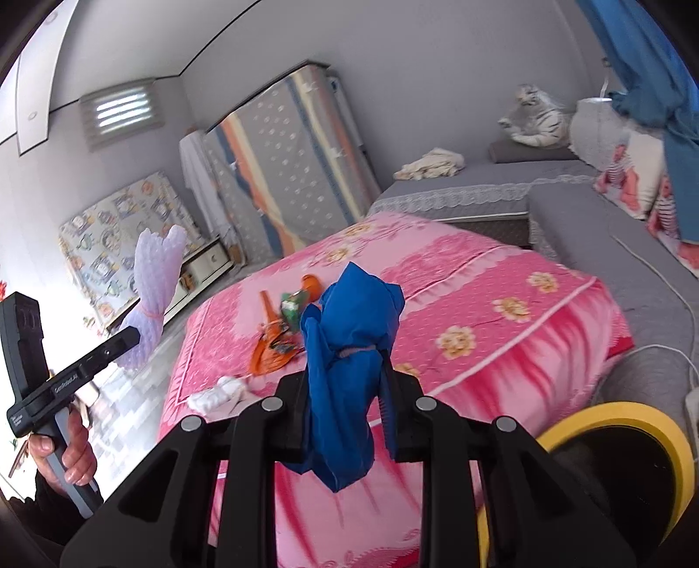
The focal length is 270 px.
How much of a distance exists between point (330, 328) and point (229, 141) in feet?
9.126

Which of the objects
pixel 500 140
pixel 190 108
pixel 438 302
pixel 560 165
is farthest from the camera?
pixel 190 108

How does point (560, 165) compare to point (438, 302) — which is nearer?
point (438, 302)

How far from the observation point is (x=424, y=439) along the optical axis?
0.213 feet

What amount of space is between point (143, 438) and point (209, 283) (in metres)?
1.972

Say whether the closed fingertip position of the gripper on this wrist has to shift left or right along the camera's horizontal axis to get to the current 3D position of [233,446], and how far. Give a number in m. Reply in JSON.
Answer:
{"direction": "left", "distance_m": 0.032}

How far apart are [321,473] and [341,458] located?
1.2 cm

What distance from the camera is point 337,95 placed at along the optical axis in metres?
1.857

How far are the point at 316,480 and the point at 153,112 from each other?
3.949 metres

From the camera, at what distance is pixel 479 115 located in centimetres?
169.8

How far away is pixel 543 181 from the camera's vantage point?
1049mm

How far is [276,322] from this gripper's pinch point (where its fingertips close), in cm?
32.8

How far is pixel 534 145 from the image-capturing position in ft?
4.694

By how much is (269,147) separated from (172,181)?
1.504 metres

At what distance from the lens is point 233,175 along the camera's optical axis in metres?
2.404

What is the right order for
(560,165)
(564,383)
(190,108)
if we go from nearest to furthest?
1. (564,383)
2. (560,165)
3. (190,108)

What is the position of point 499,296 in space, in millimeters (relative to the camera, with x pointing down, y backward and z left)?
(16, -329, -205)

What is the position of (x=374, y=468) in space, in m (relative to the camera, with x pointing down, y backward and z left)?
(0.172, -0.207, -0.023)

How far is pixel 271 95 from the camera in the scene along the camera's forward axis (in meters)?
1.776

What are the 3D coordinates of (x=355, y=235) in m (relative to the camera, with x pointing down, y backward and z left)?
(-0.143, -0.780, -0.016)

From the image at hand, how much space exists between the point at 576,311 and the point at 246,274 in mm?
2874

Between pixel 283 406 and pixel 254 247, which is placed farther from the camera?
pixel 254 247

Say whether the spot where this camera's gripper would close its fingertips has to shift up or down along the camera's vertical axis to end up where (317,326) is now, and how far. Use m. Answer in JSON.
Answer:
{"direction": "up", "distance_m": 0.020}

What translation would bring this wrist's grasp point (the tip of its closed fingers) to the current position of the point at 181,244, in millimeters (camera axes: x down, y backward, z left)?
(-67, -48, 130)

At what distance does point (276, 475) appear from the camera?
21.7 cm

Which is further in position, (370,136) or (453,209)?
(370,136)

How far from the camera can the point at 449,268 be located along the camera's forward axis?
1.457ft
